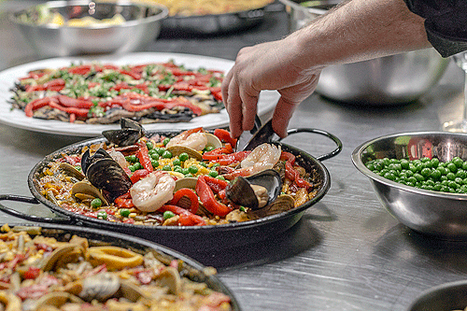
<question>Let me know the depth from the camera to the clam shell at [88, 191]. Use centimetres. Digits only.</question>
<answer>88.0</answer>
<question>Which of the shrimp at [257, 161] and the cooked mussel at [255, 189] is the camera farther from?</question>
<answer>shrimp</answer>
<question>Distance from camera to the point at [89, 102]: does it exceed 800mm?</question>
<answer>Yes.</answer>
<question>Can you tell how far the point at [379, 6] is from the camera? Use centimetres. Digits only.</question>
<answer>80.0</answer>
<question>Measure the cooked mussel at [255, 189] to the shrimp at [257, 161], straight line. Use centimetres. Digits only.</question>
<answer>12.6</answer>
